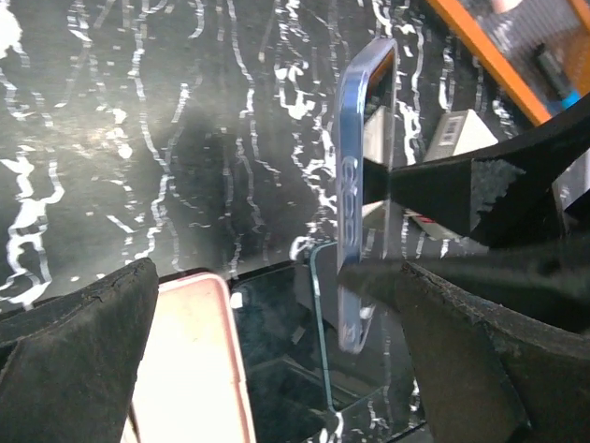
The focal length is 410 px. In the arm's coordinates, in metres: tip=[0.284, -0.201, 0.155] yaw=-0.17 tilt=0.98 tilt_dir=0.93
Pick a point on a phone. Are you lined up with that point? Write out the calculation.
Phone: pixel (364, 95)
Going straight down, the gripper lands at: (159, 241)
Gap right in the picture ≈ 0.023 m
Gap up in the picture ≈ 0.062 m
Picture right, in the arm's axes = (cos(yaw), sin(yaw)) = (cos(-0.17), sin(-0.17)) = (0.986, -0.169)
Picture up, in the arm's axes = (-sin(yaw), cos(yaw)) = (0.169, 0.986)
Move = gap right * picture right + gap up * picture up = 0.023 * (0.986, -0.169) + 0.062 * (0.169, 0.986) = (0.033, 0.057) m
Goal = tip + move = (0.284, -0.201) + (0.033, 0.057) = (0.317, -0.144) m
Length of the move = sqrt(0.033^2 + 0.057^2) = 0.066 m
Lined up (within 0.02 m)? 0.066 >= 0.02, so no
